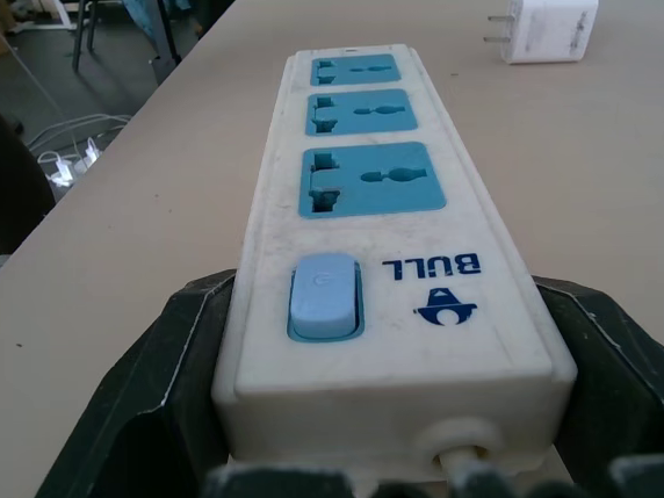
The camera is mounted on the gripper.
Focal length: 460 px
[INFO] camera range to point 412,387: 6.7 centimeters
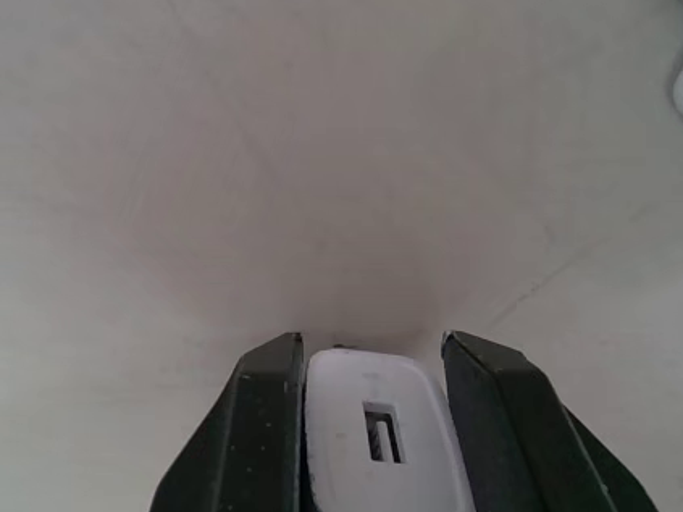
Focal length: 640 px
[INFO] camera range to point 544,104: 9.2 centimeters
